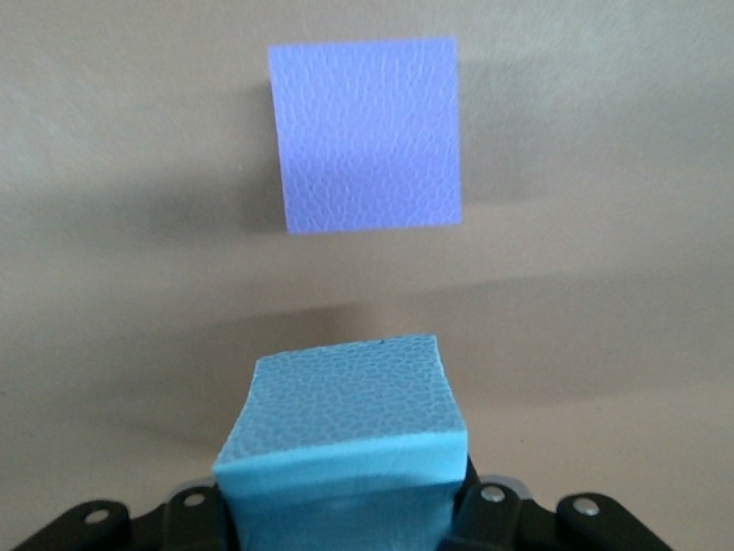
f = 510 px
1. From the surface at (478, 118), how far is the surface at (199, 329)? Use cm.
15.9
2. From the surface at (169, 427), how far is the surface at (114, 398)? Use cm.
3.0
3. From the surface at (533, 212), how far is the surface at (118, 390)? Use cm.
21.5
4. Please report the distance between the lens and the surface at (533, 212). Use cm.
22.4
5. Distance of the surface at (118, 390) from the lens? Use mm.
252
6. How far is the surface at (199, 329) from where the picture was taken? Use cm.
24.2
